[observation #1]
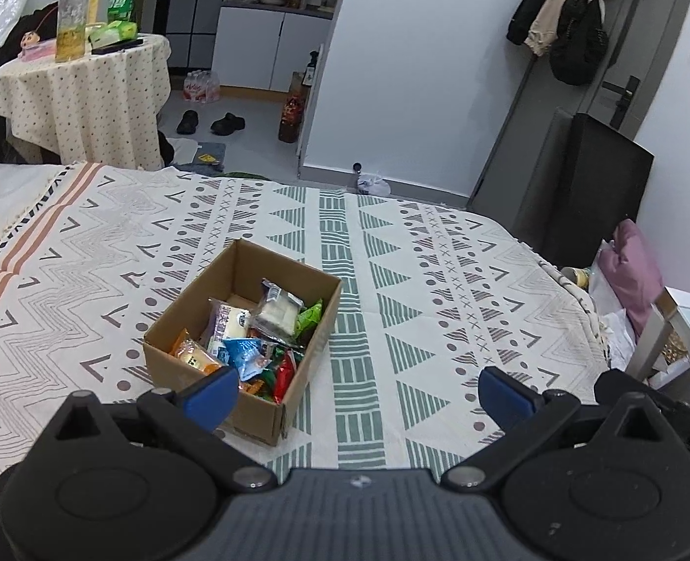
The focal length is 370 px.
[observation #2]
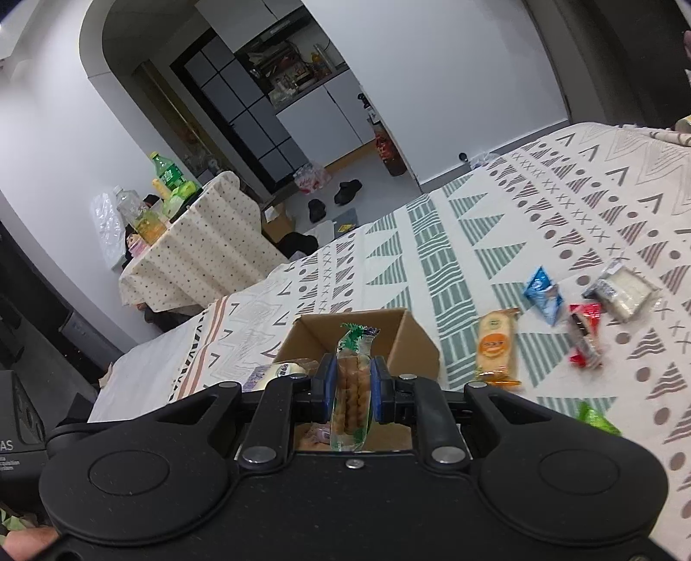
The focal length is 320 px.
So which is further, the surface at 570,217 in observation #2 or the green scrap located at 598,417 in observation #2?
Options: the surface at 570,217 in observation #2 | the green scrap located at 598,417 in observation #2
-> the surface at 570,217 in observation #2
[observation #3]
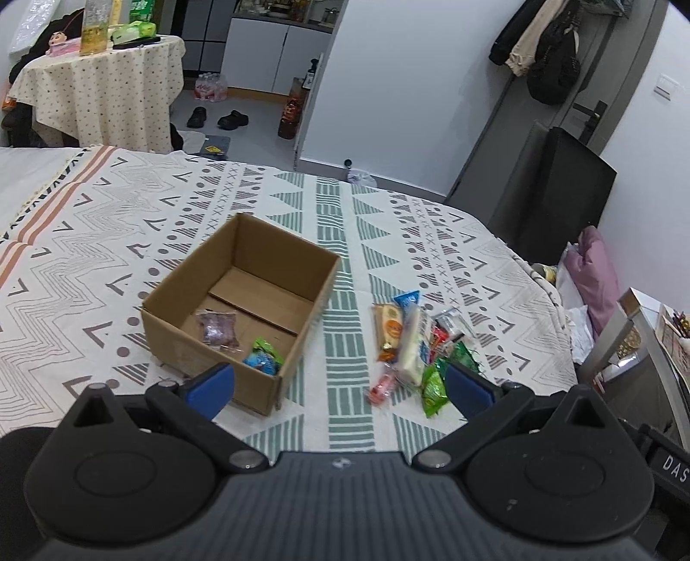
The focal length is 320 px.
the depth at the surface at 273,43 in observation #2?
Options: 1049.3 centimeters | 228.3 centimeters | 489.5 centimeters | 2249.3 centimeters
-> 228.3 centimeters
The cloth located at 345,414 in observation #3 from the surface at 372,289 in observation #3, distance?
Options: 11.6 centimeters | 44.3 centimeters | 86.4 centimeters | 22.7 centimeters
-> 22.7 centimeters
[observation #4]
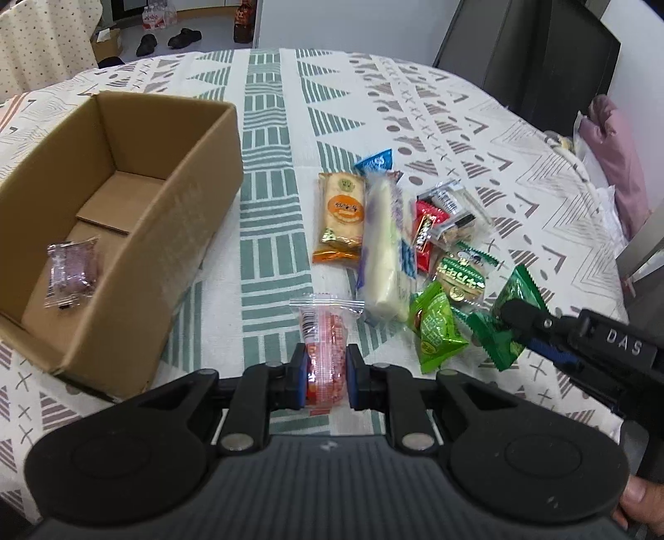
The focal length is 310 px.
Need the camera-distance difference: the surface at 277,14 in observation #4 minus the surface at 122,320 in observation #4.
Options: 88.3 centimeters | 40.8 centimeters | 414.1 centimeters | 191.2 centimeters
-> 88.3 centimeters
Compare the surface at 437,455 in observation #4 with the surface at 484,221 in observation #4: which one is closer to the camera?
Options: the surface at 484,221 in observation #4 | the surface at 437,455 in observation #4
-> the surface at 437,455 in observation #4
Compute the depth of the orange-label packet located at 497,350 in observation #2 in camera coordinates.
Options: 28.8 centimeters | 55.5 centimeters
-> 28.8 centimeters
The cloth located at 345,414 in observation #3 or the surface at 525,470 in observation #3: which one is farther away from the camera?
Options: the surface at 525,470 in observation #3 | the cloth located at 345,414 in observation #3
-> the cloth located at 345,414 in observation #3
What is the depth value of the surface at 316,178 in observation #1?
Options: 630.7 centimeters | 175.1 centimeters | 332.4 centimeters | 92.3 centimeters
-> 175.1 centimeters
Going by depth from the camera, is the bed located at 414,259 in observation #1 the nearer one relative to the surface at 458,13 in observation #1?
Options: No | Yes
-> Yes
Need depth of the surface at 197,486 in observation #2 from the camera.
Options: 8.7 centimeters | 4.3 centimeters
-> 4.3 centimeters
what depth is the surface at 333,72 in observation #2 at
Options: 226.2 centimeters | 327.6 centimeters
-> 226.2 centimeters
